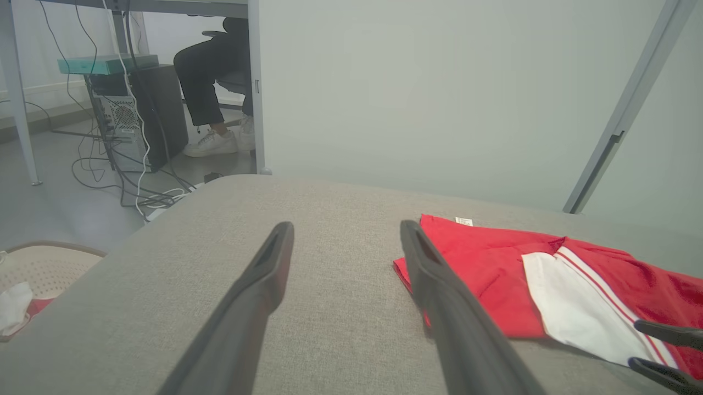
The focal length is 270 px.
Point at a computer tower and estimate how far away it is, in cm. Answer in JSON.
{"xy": [155, 85], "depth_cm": 124.4}
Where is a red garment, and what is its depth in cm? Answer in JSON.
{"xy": [481, 251], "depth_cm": 34.3}
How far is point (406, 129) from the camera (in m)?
0.789
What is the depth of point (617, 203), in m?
0.823
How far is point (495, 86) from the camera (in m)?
0.708
